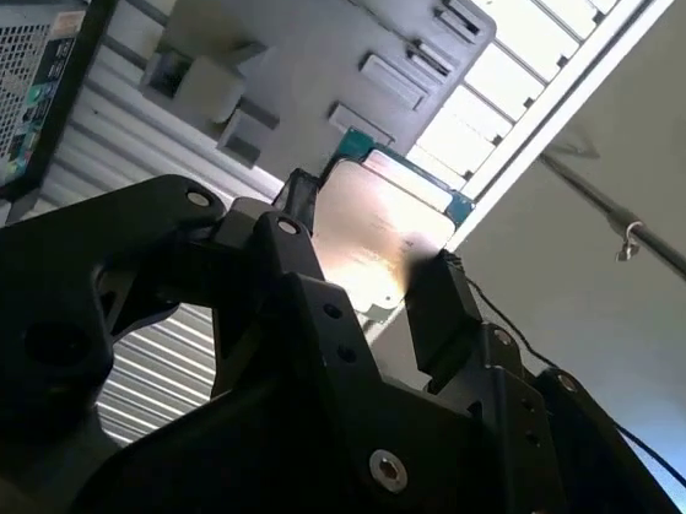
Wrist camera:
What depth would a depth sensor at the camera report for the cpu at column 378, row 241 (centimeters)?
14.6 cm
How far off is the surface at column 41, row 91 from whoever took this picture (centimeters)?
36.6 cm
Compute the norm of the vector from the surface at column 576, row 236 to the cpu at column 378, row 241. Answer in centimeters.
141.9 cm
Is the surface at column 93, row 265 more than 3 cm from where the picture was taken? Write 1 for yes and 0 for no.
1
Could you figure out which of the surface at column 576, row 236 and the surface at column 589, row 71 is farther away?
the surface at column 576, row 236
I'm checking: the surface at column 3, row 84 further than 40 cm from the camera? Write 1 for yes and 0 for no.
0
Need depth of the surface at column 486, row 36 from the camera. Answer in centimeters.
36.9 cm
